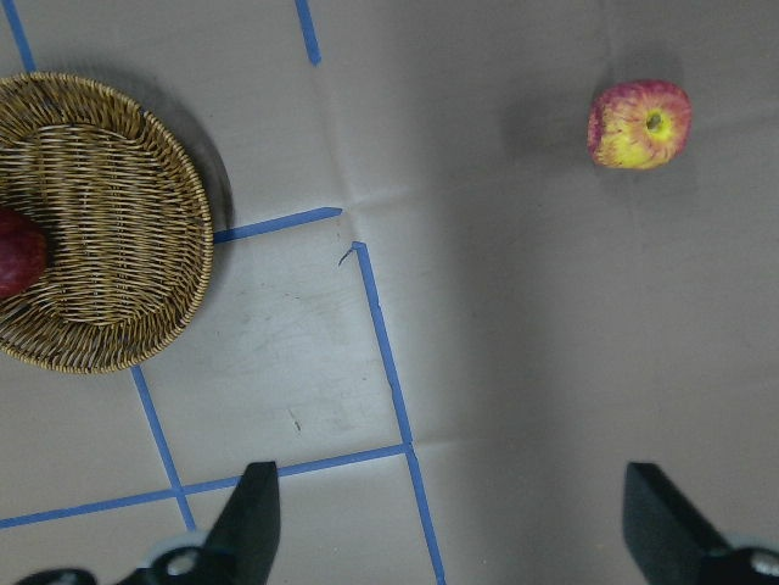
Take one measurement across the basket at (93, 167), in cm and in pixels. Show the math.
Actual span ≈ 23.9 cm
Opposite edges: (106, 87), (106, 371)
Span in the image = 371 − 87 = 284 px
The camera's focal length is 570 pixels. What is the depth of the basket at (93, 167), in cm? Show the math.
Depth = focal length × actual span / span in the image = 570 × 23.9 / 284 = 48.0 cm
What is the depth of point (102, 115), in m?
0.47
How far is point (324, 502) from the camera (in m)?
0.58
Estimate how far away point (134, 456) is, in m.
0.57
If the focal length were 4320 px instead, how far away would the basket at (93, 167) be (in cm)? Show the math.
Depth = focal length × actual span / span in the image = 4320 × 23.9 / 284 = 363.5 cm
